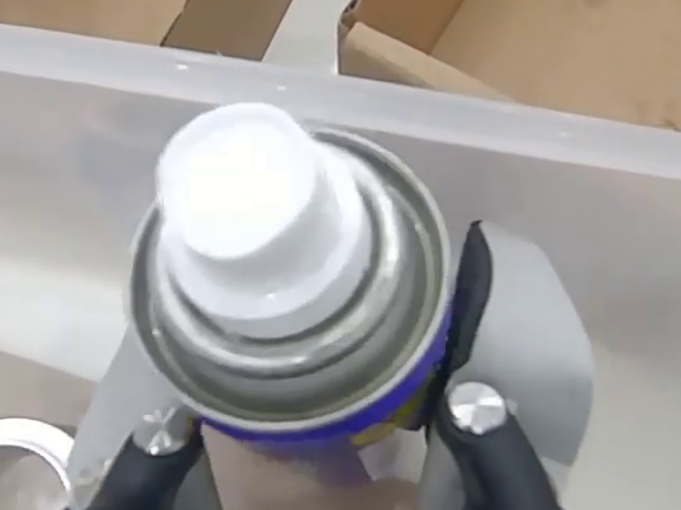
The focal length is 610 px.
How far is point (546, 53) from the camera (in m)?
0.208
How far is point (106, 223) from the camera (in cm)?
15.2
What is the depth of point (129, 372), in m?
0.097
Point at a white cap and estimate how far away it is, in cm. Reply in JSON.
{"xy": [265, 218], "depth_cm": 6.1}
